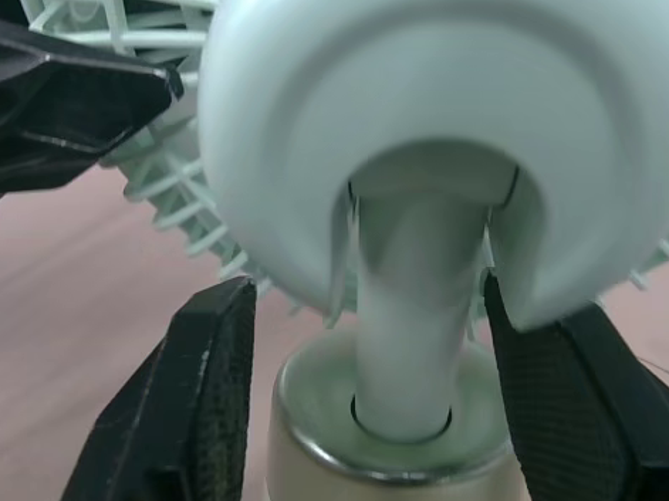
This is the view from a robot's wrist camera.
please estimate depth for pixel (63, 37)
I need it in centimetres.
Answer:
8.2
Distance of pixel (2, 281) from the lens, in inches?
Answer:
12.6
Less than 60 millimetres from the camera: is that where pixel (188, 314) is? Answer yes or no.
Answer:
no
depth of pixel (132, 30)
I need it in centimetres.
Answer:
8.6
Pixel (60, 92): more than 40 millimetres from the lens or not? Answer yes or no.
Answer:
yes
